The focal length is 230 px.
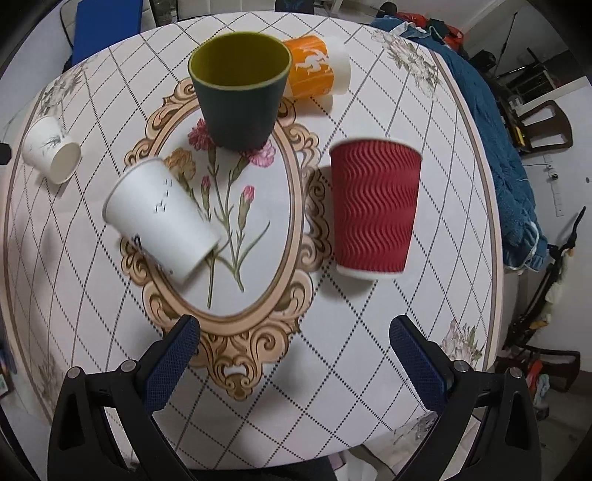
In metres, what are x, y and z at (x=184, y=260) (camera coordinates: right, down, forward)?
(-0.077, 0.007, 0.149)

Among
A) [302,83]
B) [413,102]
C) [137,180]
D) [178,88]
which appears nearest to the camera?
[137,180]

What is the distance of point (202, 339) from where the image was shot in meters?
0.197

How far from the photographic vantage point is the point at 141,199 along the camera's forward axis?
13.1 cm

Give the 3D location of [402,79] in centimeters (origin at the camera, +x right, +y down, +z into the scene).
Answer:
(17.2, -27.2, 25.4)

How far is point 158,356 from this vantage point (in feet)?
0.231

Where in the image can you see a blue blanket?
(495, 140)

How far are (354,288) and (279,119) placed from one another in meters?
0.195

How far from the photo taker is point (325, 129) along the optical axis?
0.740 feet

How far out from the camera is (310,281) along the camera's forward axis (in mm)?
218

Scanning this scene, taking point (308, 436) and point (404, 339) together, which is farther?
point (308, 436)

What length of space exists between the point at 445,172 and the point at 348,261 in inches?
8.85

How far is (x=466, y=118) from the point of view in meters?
0.281

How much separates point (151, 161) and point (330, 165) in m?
0.170

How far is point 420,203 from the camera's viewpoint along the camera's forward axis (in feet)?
0.807

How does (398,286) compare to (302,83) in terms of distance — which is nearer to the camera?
(302,83)

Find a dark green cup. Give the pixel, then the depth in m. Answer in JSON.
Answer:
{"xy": [241, 89], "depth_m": 0.107}

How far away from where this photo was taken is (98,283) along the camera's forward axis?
176 millimetres

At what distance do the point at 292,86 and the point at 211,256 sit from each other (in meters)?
0.179

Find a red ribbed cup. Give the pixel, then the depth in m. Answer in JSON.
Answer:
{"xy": [373, 207], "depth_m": 0.159}

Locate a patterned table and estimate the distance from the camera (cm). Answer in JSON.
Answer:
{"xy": [258, 370], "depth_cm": 20.6}

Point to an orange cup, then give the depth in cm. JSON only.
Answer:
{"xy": [318, 72], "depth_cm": 16.5}
